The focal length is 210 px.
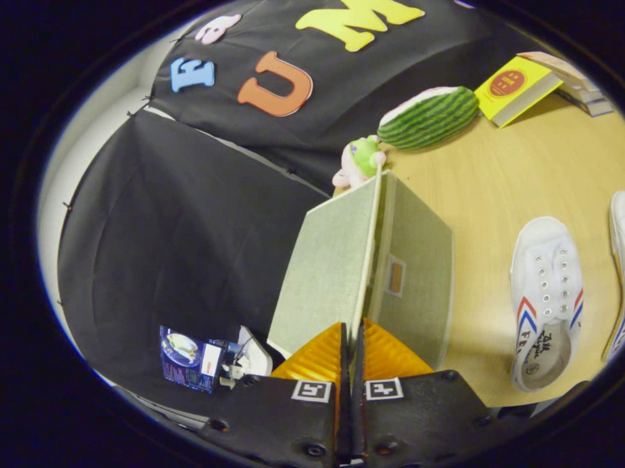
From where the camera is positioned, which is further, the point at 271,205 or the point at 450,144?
the point at 271,205

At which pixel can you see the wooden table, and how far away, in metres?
[510, 175], 0.230 metres

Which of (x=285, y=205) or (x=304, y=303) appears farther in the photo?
(x=285, y=205)

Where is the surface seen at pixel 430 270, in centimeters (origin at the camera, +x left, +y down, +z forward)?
(-14.0, 5.0, 22.6)

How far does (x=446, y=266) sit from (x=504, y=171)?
23.6cm

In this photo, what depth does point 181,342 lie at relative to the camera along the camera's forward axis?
27.55 inches

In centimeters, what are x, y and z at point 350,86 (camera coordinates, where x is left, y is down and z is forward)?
(-10.3, -60.2, 57.4)

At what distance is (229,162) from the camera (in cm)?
104.9

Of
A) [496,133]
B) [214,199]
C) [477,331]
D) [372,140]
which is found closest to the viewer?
[477,331]

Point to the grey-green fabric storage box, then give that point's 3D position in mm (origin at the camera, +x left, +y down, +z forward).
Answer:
(419, 280), at (-117, 59, 209)

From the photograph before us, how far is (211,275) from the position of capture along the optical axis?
1027 millimetres

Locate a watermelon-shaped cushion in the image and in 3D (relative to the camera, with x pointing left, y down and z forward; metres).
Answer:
(429, 117), at (-0.241, -0.303, 0.351)

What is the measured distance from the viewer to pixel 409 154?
0.531 m

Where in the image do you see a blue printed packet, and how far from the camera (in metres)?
(188, 357), 0.699 metres

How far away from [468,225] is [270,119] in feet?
3.099

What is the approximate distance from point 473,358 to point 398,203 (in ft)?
0.827

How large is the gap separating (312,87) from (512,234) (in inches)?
32.29

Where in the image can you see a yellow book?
(513, 88)

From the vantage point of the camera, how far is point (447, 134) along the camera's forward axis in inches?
14.68

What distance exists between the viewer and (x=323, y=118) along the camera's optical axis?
759mm

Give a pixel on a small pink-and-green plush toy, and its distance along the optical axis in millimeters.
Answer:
[359,161], 578 millimeters

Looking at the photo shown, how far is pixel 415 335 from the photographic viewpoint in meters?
0.183

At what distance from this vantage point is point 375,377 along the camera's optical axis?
0.071 meters
